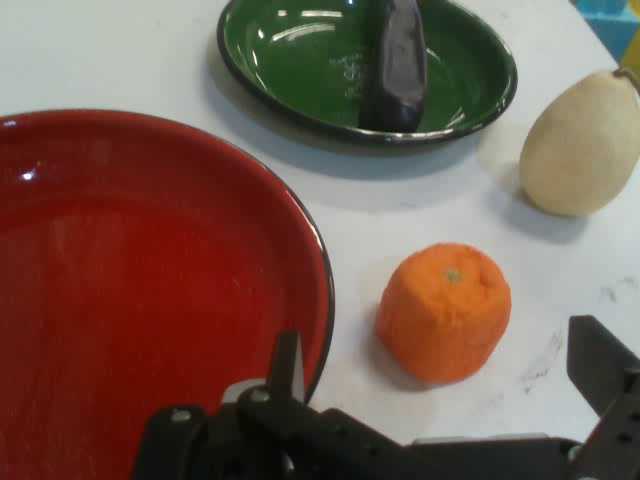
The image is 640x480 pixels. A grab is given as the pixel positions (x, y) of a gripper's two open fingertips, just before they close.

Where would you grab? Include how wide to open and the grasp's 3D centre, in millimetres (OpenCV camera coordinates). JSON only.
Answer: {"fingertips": [[366, 282], [515, 362]], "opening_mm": 83, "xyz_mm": [60, 42, 309]}

